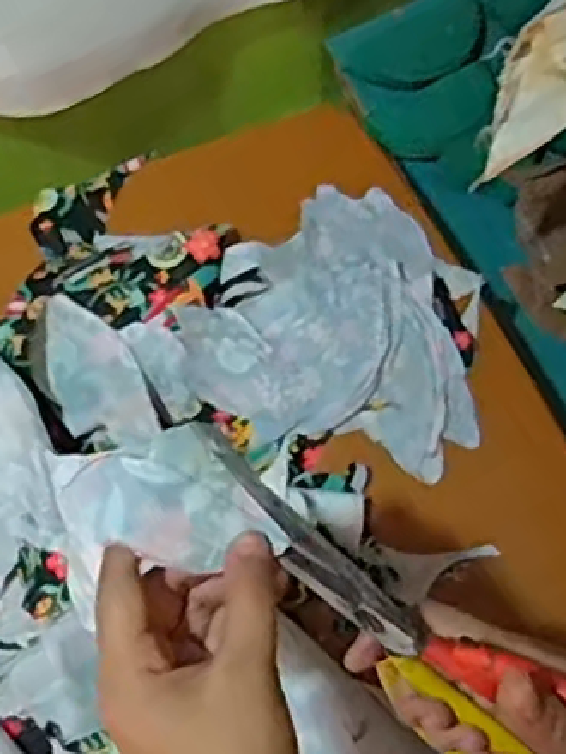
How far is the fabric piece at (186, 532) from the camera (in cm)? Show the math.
Edges: (78, 611), (280, 527)
True span ~ 7.9 cm
Apparent span = sqrt((280 - 78)**2 + (611 - 527)**2) = 219 px
Focal length ~ 960 px
Distance from the camera = focal length * true span / apparent span = 960 * 7.9 / 219 = 34.6 cm
